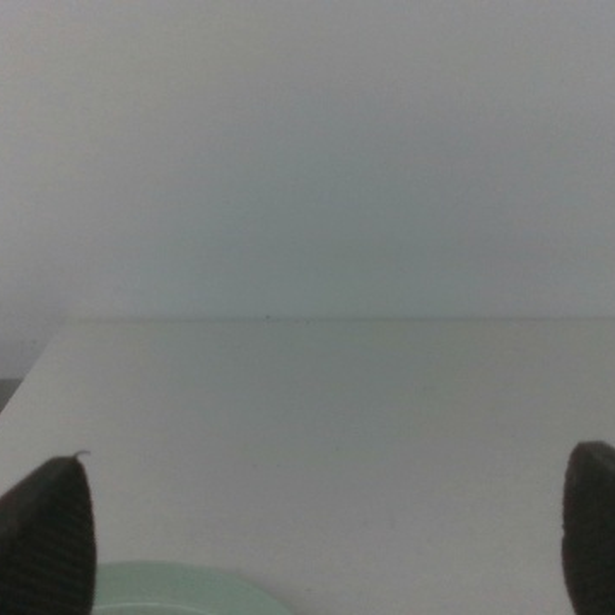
jaw alignment to the green bowl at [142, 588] - 8.0 cm left / 18.5 cm down
the green bowl offset from the jaw tips along pointing direction - 19.7 cm
